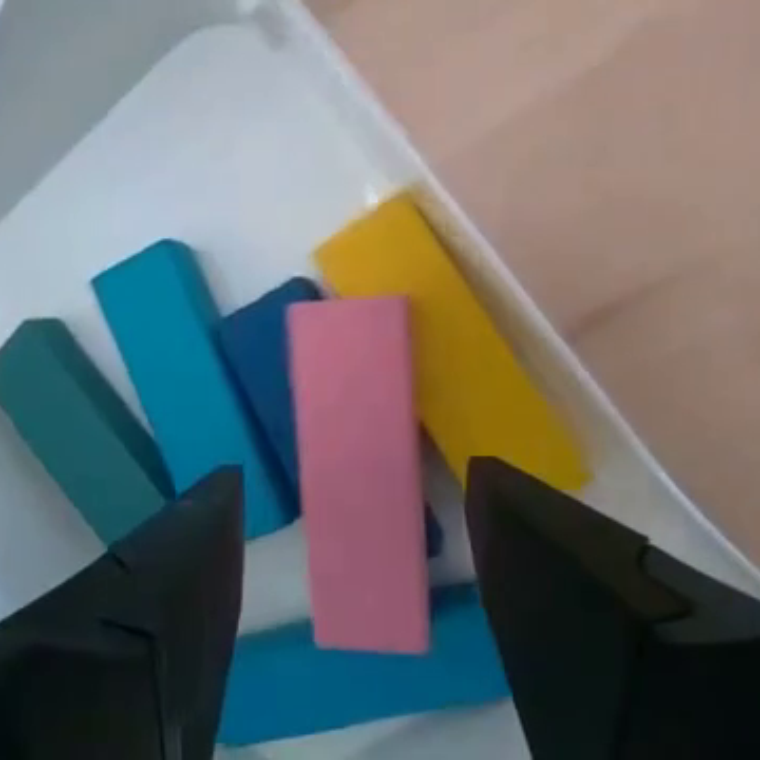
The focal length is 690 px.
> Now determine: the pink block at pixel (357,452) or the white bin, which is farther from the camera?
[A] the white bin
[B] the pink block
[A]
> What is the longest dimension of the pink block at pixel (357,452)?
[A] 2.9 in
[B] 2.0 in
[A]
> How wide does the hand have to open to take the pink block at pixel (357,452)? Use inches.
1.0 in
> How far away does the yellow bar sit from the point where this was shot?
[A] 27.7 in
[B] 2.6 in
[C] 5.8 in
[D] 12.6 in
[C]
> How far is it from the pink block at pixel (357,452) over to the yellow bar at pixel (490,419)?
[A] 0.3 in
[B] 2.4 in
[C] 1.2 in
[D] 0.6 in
[C]
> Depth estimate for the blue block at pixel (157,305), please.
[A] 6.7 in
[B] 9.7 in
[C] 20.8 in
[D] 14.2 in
[A]
